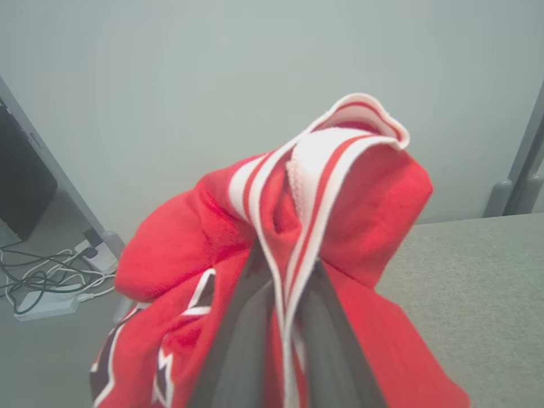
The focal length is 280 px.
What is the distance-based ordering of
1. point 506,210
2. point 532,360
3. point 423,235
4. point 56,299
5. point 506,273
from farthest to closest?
point 56,299 > point 506,210 > point 423,235 > point 506,273 > point 532,360

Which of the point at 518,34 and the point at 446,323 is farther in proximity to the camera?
the point at 518,34

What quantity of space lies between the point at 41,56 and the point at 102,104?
10.8 cm

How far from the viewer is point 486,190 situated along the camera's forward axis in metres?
0.584

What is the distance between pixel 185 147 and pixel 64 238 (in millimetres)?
900

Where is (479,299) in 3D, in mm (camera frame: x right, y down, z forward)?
(198, 91, 246)

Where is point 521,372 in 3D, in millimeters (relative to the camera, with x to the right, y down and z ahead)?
(192, 130, 189)

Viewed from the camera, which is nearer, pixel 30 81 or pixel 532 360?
pixel 532 360

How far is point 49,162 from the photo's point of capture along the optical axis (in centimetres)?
57.5

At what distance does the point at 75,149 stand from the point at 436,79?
26.71 inches

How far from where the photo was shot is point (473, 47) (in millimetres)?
432

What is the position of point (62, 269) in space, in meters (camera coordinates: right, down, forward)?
(-0.702, 0.220, 0.944)

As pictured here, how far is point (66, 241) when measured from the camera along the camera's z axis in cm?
110.6

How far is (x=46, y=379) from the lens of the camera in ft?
2.165

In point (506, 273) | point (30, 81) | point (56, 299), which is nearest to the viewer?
point (506, 273)

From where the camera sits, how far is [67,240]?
43.73 inches

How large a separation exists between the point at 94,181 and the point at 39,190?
1052 millimetres

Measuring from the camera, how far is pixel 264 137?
1.754 ft

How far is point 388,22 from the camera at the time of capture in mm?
421

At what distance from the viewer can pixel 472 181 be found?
1.874 ft

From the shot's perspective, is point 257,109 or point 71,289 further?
point 71,289

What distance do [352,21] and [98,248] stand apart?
41.03 inches

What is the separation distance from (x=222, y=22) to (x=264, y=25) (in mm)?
64
